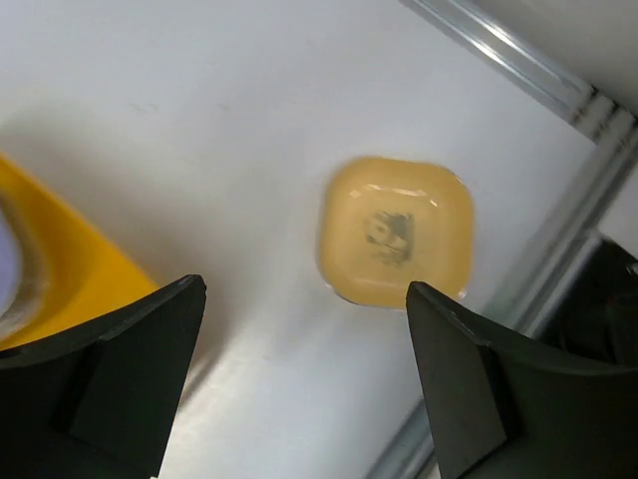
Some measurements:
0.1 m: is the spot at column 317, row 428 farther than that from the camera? yes
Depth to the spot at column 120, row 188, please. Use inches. The camera is 14.9 in from the spot at column 120, row 188.
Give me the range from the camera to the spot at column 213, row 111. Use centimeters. Somewhere near 39.9 cm.
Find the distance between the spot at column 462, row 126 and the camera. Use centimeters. About 41.2 cm.
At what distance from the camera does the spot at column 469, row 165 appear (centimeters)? It's roughly 40.4 cm from the lens.
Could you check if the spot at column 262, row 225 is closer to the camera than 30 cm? no
